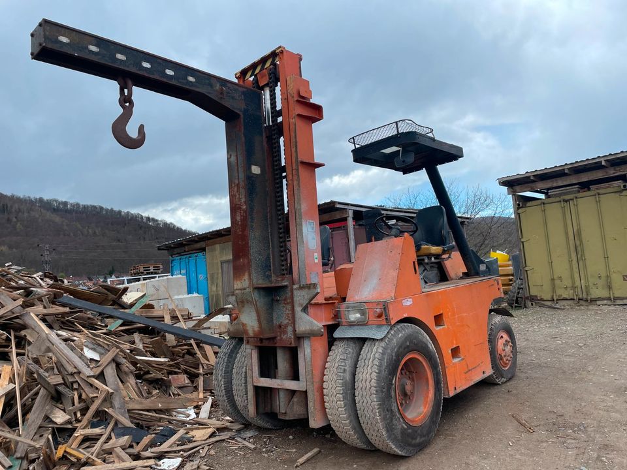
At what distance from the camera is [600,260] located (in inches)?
495

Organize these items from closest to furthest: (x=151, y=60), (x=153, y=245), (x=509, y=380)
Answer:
(x=151, y=60) → (x=509, y=380) → (x=153, y=245)

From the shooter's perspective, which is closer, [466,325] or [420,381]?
[420,381]

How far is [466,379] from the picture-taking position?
4.87m

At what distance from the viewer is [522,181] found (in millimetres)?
13938

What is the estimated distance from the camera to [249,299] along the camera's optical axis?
4137 mm

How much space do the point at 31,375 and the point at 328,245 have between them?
3441mm

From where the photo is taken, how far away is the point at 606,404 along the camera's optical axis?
4.94 meters

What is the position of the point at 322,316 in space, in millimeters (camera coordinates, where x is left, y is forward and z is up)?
(-81, 4082, -693)

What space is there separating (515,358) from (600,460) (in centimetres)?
262

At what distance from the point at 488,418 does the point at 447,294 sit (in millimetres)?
1301

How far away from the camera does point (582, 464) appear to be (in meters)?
3.65

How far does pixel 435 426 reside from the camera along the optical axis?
4180mm

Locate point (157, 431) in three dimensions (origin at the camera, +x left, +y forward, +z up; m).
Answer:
(1.61, 4.94, -2.03)

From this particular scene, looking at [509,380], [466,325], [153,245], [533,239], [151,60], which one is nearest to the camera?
[151,60]

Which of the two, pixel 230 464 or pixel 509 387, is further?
pixel 509 387

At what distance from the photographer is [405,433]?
3.82 m

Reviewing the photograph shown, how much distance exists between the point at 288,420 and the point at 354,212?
10.7m

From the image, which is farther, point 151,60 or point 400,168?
point 400,168

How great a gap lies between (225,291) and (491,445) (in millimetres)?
16813

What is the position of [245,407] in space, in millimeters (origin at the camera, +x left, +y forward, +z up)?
(641, 4539, -1637)

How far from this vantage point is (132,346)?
265 inches

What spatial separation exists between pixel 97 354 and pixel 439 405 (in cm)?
419
